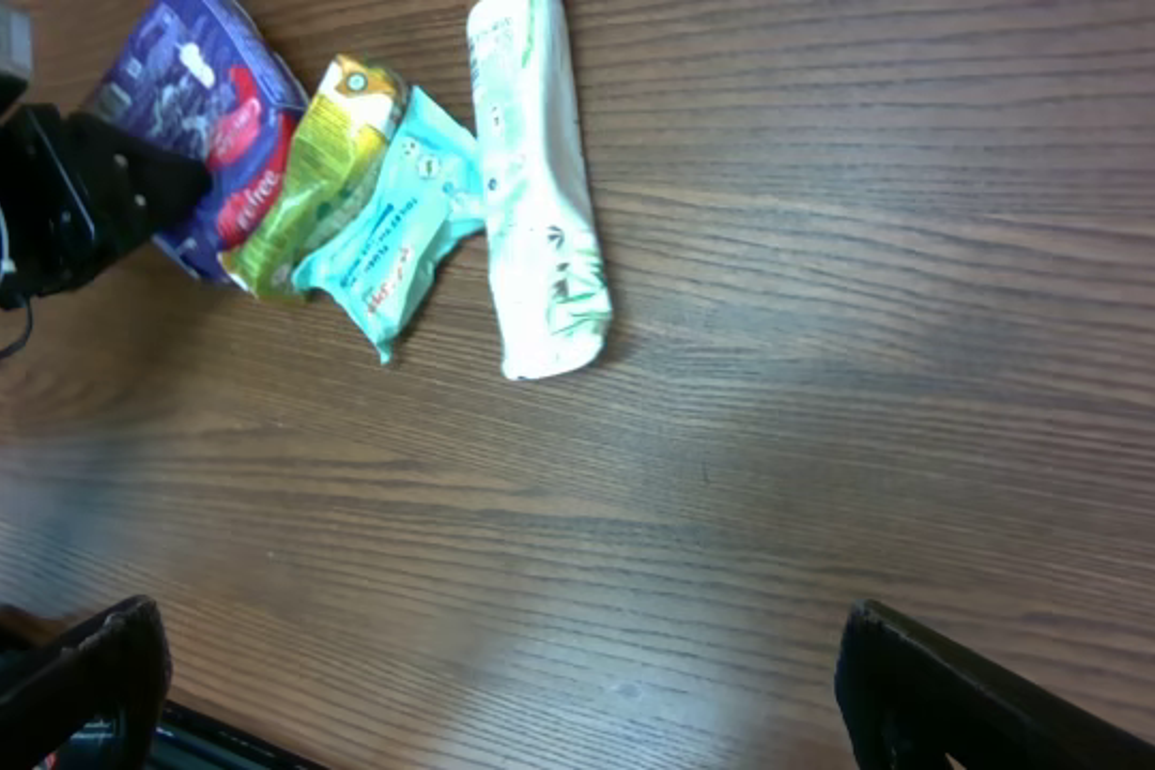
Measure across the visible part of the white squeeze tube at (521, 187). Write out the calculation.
Actual size ≈ 5.0 cm
Edges: (486, 193), (585, 178)
Apparent size = √((585 − 486)² + (193 − 178)²) = 100 px
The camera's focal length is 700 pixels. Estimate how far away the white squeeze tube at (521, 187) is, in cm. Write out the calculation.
Distance = focal length × actual size ÷ apparent size = 700 × 5.0 ÷ 100 = 35.0 cm
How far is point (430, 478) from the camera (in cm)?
39.8
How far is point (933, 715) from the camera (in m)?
0.074
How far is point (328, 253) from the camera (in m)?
0.378
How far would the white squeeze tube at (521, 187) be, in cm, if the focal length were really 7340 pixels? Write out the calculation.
Distance = focal length × actual size ÷ apparent size = 7340 × 5.0 ÷ 100 = 367.0 cm
